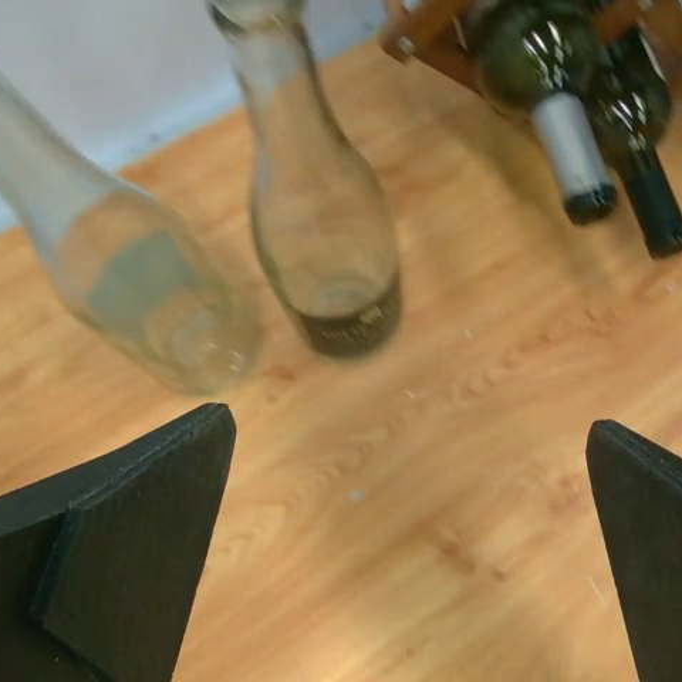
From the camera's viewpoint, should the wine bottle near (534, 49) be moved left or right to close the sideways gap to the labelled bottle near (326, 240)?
Left.

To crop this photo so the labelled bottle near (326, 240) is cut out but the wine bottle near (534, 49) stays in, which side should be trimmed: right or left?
Left.

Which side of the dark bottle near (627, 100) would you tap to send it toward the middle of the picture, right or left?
Right.

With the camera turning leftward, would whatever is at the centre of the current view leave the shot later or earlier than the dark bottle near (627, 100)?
Later.

